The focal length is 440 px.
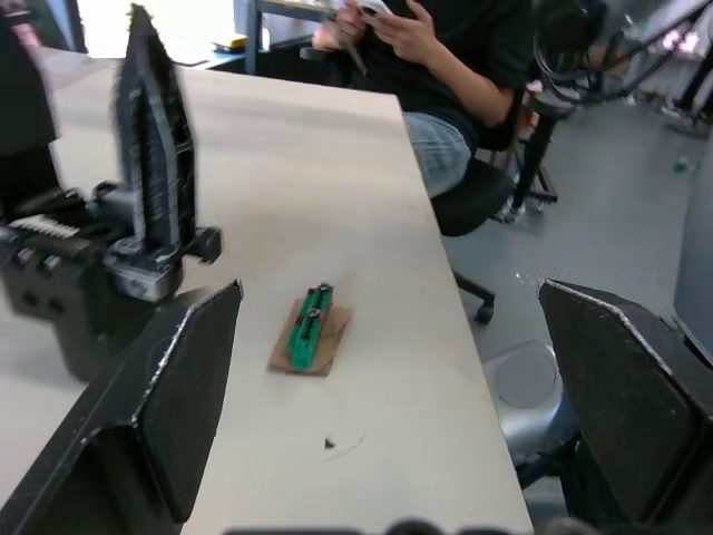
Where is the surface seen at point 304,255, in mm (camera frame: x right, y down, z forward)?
(-32, -5, 280)

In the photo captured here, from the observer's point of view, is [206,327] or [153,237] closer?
[206,327]

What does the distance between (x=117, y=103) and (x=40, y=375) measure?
4.82 inches

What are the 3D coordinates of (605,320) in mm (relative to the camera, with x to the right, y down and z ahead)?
(44, 10, 77)

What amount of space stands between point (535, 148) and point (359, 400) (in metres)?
0.903

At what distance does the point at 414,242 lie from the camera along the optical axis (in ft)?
1.038

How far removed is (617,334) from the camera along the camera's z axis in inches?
2.92

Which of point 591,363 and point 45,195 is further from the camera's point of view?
point 45,195

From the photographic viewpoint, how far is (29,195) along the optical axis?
158 millimetres

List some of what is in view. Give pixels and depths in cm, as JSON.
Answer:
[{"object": "seated person", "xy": [446, 67], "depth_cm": 87.6}]

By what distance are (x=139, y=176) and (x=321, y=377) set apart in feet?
0.382

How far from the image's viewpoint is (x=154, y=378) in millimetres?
63

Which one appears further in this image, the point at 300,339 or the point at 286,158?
the point at 286,158

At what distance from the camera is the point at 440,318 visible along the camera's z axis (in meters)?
0.252

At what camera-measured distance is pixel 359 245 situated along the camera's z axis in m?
0.302

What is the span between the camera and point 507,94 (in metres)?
0.983

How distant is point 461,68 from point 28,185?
891 millimetres

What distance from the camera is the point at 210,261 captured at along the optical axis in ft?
0.555
